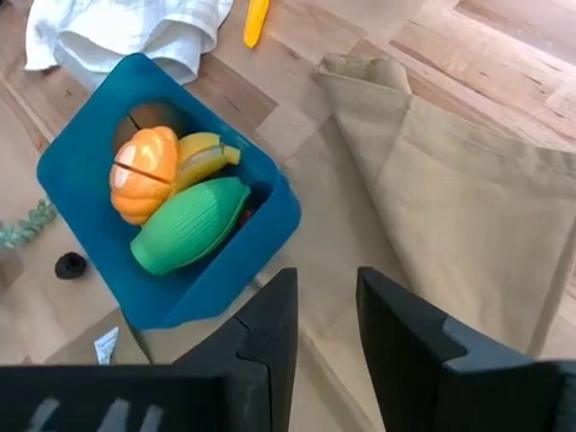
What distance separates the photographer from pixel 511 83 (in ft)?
0.847

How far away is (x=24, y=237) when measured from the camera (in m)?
0.374

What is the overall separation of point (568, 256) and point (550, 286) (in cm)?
2.0

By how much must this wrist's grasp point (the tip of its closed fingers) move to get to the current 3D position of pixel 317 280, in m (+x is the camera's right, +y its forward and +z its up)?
(0.008, 0.158, -0.025)

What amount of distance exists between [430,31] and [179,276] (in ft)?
0.864

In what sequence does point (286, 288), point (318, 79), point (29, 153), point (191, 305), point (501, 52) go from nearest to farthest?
point (286, 288) → point (191, 305) → point (501, 52) → point (318, 79) → point (29, 153)

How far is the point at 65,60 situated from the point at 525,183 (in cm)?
40.5

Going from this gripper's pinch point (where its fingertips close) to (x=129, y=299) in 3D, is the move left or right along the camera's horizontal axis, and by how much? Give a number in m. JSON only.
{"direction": "left", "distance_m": 0.111}

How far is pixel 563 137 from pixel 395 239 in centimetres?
12.3

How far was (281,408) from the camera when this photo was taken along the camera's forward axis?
7.4 centimetres

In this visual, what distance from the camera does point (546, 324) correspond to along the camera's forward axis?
213 millimetres

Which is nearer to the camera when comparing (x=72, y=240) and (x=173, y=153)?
(x=173, y=153)

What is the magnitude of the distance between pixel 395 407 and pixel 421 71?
10.37 inches

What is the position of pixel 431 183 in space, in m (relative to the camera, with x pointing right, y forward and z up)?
(0.093, 0.249, 0.021)

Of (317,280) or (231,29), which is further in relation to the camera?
(231,29)

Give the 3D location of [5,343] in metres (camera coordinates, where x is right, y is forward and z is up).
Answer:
(-0.256, 0.354, -0.116)

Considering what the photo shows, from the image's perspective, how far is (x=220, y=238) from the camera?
272mm

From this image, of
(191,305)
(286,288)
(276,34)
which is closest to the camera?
(286,288)

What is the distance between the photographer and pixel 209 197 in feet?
0.870

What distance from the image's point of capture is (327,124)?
0.297m

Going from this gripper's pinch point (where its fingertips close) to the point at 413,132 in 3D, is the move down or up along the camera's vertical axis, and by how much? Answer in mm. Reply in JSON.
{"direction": "up", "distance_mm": 74}

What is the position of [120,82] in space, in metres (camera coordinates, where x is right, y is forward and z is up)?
(-0.133, 0.309, 0.106)

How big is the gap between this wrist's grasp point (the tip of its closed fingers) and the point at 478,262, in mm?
162

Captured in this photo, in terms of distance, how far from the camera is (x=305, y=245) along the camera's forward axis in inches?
10.90

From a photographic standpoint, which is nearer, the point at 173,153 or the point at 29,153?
the point at 173,153

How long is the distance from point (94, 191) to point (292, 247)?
180mm

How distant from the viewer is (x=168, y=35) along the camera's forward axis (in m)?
0.340
